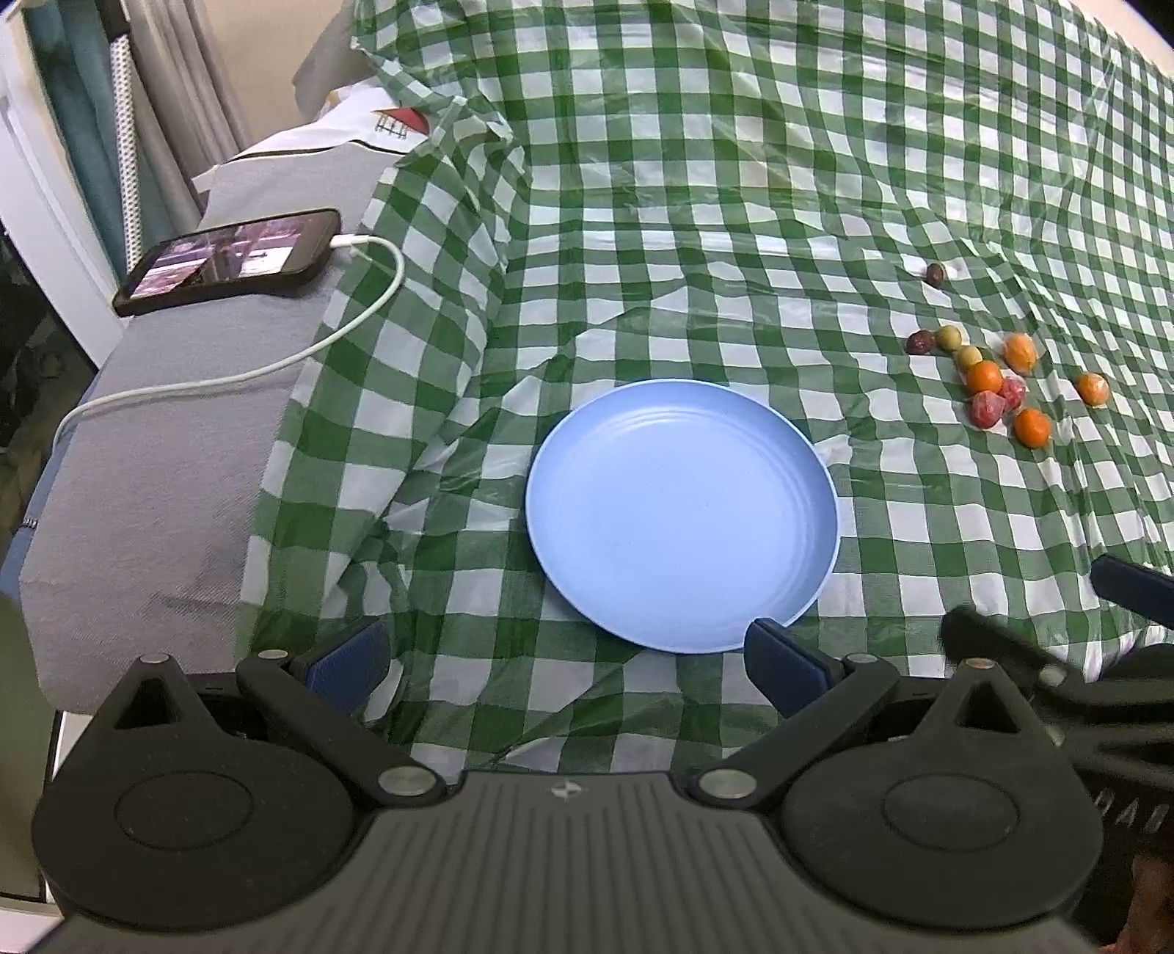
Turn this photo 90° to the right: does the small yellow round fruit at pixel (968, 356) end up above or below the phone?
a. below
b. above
a

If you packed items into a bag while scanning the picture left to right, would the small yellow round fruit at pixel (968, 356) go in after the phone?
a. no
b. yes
b

